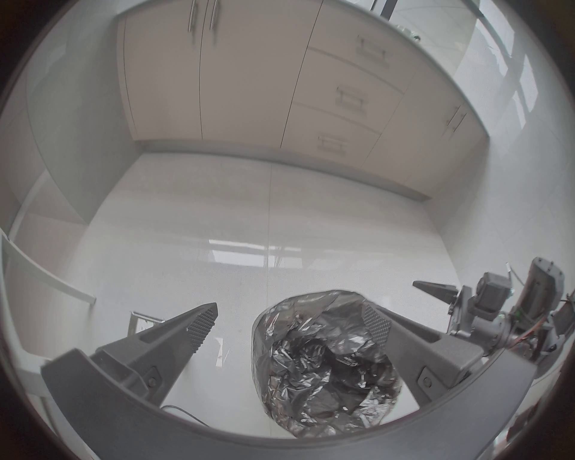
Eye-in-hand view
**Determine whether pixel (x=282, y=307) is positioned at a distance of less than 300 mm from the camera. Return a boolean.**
True

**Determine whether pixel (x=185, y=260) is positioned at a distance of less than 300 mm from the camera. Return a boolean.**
False

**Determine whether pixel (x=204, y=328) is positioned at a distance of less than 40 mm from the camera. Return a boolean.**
False

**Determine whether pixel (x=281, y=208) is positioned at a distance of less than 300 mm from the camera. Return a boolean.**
False

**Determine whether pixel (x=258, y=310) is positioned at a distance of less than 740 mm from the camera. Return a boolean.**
True

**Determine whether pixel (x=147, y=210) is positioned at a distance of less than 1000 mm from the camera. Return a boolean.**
True

